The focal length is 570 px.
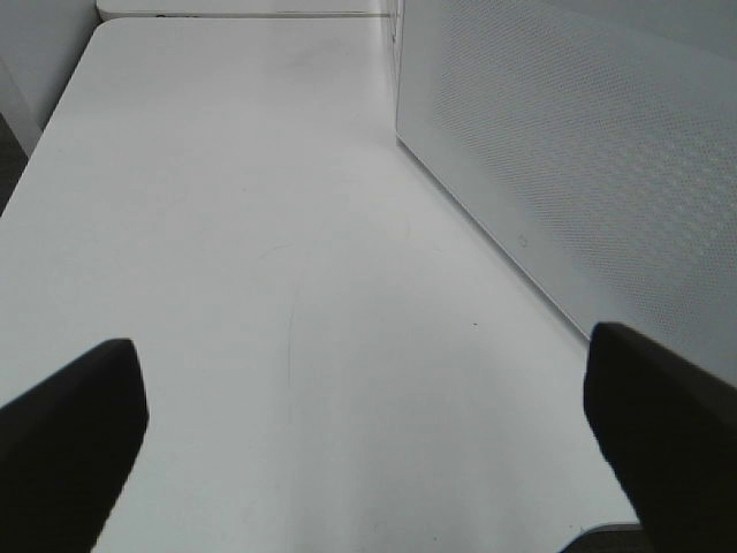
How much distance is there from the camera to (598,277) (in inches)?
14.65

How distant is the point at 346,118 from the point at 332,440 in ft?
1.095

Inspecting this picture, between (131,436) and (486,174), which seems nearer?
(131,436)

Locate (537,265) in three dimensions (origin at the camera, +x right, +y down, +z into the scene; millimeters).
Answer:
(128, 11, 427)

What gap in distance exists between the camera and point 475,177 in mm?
453

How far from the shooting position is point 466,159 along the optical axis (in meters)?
0.453

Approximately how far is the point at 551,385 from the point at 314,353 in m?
0.167

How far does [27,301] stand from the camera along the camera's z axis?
43.6 cm

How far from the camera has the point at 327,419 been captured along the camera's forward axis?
379mm

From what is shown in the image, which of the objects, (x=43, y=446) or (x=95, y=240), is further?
(x=95, y=240)

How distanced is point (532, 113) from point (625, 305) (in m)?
0.136

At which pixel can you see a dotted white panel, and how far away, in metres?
(575,174), 0.354 metres

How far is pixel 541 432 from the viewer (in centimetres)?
37.7

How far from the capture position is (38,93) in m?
0.571

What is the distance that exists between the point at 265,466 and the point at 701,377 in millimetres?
312

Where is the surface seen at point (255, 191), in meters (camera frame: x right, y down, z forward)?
(-0.100, -0.054, 0.513)

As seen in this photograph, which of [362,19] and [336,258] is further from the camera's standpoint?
[362,19]

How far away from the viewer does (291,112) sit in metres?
0.586
